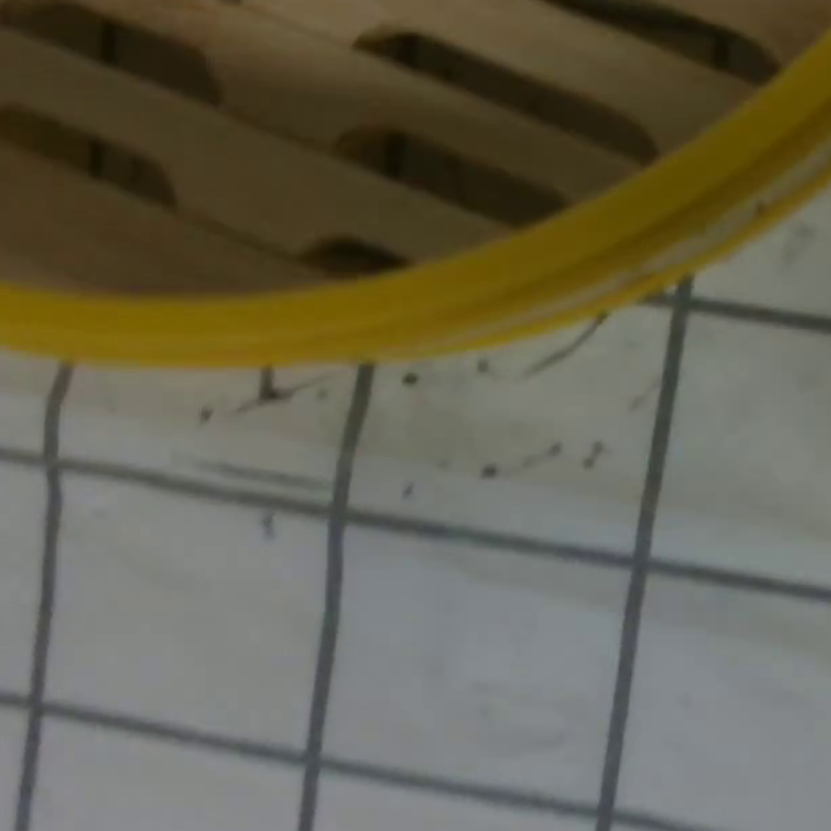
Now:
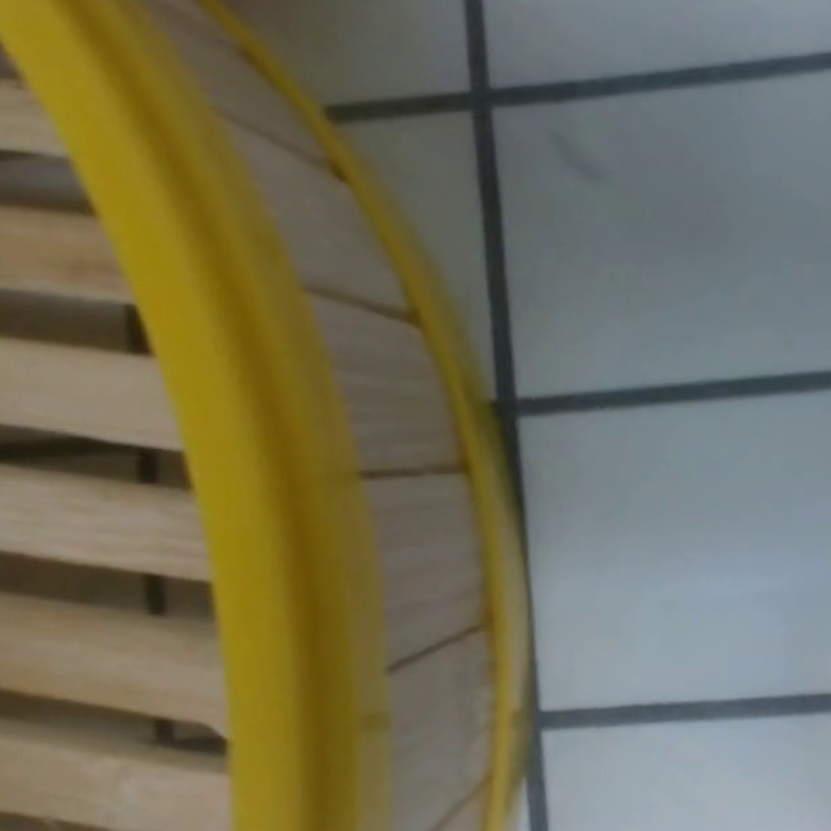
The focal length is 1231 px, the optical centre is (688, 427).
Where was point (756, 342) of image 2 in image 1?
out of view
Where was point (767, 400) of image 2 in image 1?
out of view
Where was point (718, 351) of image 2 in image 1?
out of view
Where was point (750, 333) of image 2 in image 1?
out of view
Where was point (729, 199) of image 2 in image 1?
out of view
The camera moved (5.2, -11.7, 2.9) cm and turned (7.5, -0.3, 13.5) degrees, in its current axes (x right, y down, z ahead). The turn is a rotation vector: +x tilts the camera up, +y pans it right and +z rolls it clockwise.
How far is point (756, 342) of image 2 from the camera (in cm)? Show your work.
Match in image 1: out of view, so can't triangulate
Depth by eye ~ 16.3 cm
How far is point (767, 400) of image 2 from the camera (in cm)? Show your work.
Match in image 1: out of view, so can't triangulate
Depth by eye ~ 16.3 cm
